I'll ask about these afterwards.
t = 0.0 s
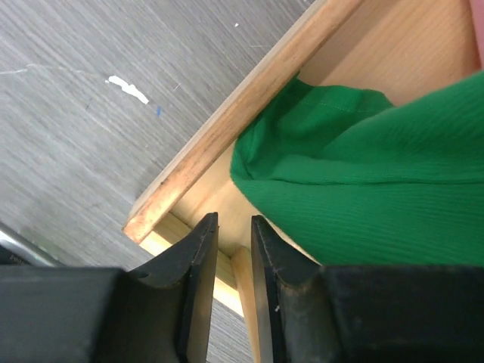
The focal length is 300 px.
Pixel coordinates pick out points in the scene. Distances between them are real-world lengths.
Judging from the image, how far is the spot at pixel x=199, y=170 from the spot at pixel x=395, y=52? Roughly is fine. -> 18 cm
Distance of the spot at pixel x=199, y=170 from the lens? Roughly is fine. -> 19 cm
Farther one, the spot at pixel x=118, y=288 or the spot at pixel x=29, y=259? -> the spot at pixel x=29, y=259
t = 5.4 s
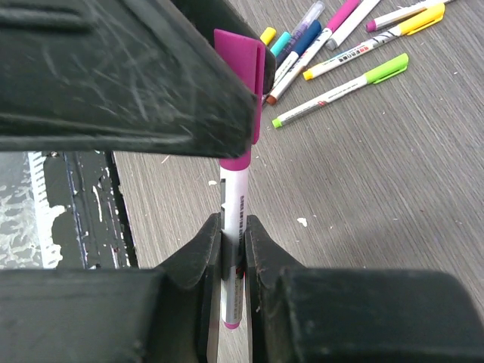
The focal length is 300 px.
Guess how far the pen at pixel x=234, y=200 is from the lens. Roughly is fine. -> 11 cm
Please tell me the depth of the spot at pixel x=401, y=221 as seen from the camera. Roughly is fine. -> 26 cm
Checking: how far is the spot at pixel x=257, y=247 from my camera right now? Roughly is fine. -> 10 cm
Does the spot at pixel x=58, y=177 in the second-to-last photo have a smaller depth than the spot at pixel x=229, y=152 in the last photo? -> nope
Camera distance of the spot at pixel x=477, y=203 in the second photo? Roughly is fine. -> 25 cm
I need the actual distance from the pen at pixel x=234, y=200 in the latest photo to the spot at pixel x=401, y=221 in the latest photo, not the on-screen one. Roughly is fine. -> 22 cm
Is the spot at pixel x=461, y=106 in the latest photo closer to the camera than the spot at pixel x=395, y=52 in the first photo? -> nope
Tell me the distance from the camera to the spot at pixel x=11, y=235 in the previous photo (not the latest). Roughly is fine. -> 24 cm
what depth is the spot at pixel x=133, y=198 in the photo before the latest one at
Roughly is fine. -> 25 cm
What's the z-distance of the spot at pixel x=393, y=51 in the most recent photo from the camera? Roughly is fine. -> 30 cm
